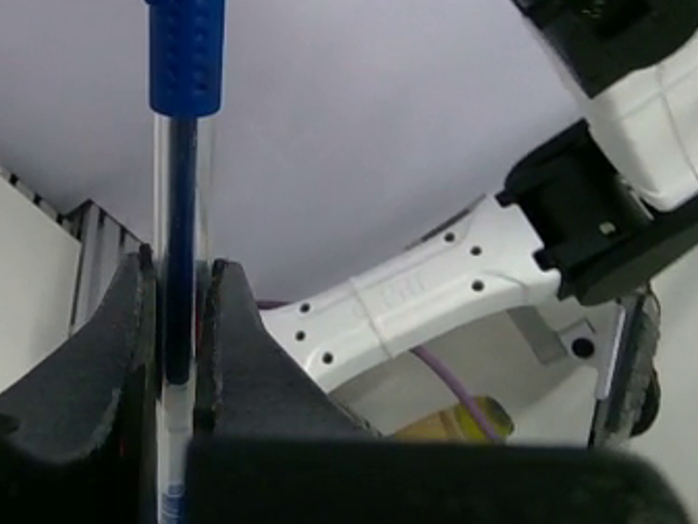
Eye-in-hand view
Hey, which is nearer the camera, pixel (x=356, y=418) or pixel (x=55, y=302)?
Pretty sure it's pixel (x=55, y=302).
What distance separates pixel (x=543, y=329) from the camera?
Roughly 95.2 centimeters from the viewpoint.
Pixel (x=543, y=329) is how far from pixel (x=462, y=356)?
Approximately 19.7 centimeters.
Depth-wise, pixel (x=109, y=337) or pixel (x=464, y=181): which comes first?
That would be pixel (x=109, y=337).
Range to pixel (x=489, y=389)?
Approximately 117.6 centimeters.
